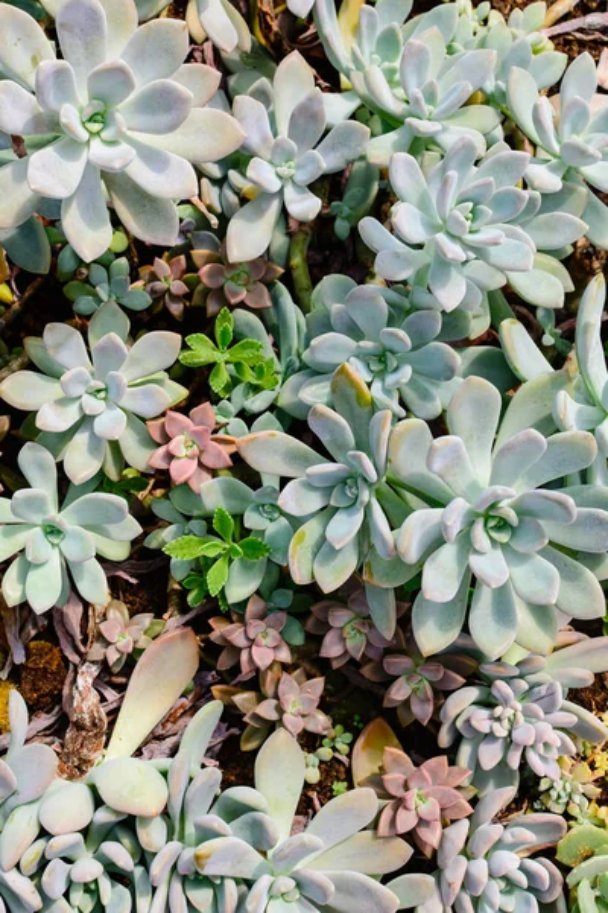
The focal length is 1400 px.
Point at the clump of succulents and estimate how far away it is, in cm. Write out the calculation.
Location: (470, 229)
Edge pixels: (362, 219), (572, 242)
Size in the image = sqrt((572 - 362)^2 + (242 - 219)^2) = 211 px
True size ≈ 9.2 cm
Distance from the camera = focal length * true size / size in the image = 1400 * 9.2 / 211 = 61.0 cm
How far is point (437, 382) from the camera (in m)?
0.64
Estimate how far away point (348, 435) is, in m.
0.60
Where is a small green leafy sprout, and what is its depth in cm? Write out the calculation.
Location: (216, 554)
Edge pixels: (172, 557), (256, 537)
Size in the image = sqrt((256 - 172)^2 + (557 - 537)^2) = 86 px
True size ≈ 3.9 cm
Distance from the camera = focal length * true size / size in the image = 1400 * 3.9 / 86 = 63.5 cm
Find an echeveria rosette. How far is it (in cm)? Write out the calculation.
Location: (335, 487)
Edge pixels: (335, 375), (383, 633)
Size in the image = sqrt((383 - 335)^2 + (633 - 375)^2) = 262 px
True size ≈ 11.4 cm
Distance from the camera = focal length * true size / size in the image = 1400 * 11.4 / 262 = 60.9 cm
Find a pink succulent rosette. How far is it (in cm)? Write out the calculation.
Location: (421, 798)
Edge pixels: (403, 752), (430, 854)
Size in the image = sqrt((430 - 403)^2 + (854 - 752)^2) = 106 px
True size ≈ 4.7 cm
Distance from the camera = focal length * true size / size in the image = 1400 * 4.7 / 106 = 62.1 cm
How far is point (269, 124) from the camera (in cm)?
64.7
